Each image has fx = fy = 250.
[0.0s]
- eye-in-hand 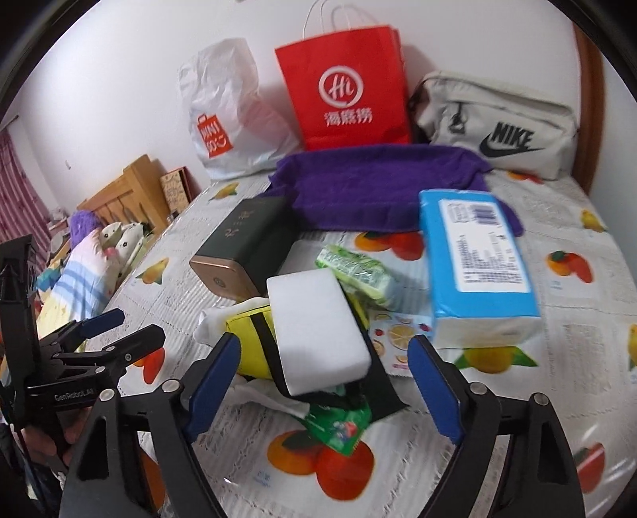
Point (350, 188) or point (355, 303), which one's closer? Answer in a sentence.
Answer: Between point (355, 303) and point (350, 188), the one that comes first in depth is point (355, 303).
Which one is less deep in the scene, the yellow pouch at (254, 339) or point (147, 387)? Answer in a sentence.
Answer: Looking at the yellow pouch at (254, 339) and point (147, 387), what sits nearer the lens is the yellow pouch at (254, 339).
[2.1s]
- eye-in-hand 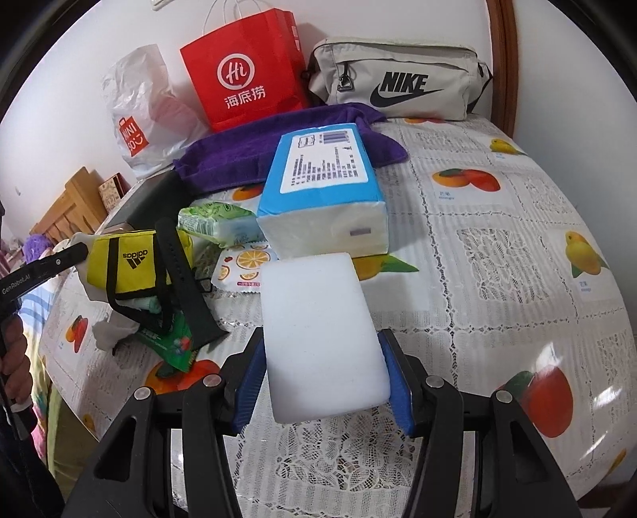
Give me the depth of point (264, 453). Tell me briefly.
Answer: Point (264, 453) lies at roughly 0.11m from the camera.
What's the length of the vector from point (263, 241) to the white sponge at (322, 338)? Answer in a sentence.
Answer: Between point (263, 241) and the white sponge at (322, 338), the distance is 0.15m.
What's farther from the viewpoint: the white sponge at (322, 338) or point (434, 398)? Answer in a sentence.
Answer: Comparing the white sponge at (322, 338) with point (434, 398), the object at greater depth is the white sponge at (322, 338).
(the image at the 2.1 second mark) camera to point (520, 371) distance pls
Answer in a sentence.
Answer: As far as I can tell, point (520, 371) is 0.11m from the camera.
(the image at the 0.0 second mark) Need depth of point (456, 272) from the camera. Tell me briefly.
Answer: Point (456, 272) appears at a camera distance of 0.17m.
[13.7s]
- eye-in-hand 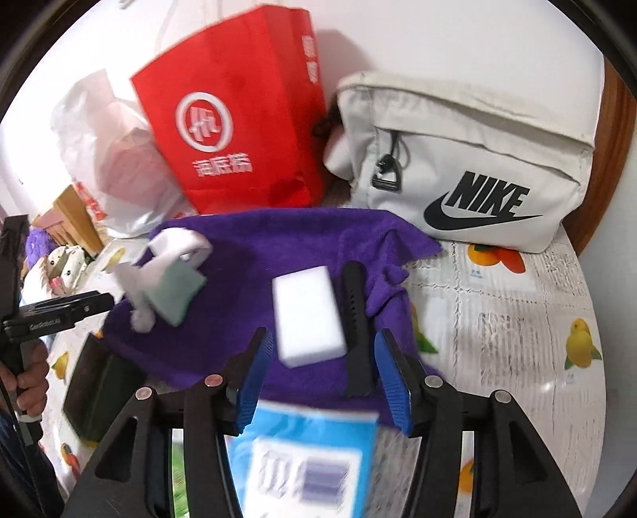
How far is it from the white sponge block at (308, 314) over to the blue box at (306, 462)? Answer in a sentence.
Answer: The Euclidean distance from the white sponge block at (308, 314) to the blue box at (306, 462) measures 0.11m.
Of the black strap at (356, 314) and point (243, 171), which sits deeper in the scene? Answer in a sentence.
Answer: Of the pair the black strap at (356, 314) and point (243, 171), the one farther out is point (243, 171).
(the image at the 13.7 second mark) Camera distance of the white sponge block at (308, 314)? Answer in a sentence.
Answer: As far as I can tell, the white sponge block at (308, 314) is 0.19m from the camera.
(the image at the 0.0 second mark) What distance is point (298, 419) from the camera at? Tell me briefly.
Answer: The scene depth at point (298, 419) is 0.17m.
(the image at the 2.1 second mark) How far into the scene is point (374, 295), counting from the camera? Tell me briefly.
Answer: In camera coordinates, point (374, 295) has a depth of 0.17m.
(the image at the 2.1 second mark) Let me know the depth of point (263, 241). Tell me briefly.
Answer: Point (263, 241) sits 0.23m from the camera.
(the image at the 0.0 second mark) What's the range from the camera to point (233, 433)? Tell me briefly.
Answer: The camera sees point (233, 433) at a depth of 0.17m.
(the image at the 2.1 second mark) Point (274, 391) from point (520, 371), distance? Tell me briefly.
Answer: Straight-line distance, point (274, 391) to point (520, 371): 0.15m.
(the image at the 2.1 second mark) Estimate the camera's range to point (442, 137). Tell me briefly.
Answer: The range from the camera to point (442, 137) is 0.32m.
